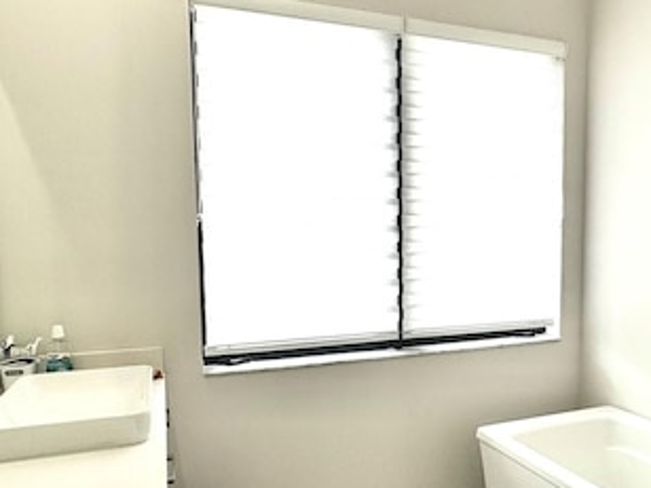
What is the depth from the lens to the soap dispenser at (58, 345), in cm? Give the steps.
Edges: (58, 324), (58, 372)
Real span across the view ~ 17.2 cm
Span in the image = 372 - 324 = 48 px
Focal length ~ 540 px
Depth = focal length * real span / span in the image = 540 * 17.2 / 48 = 193.5 cm
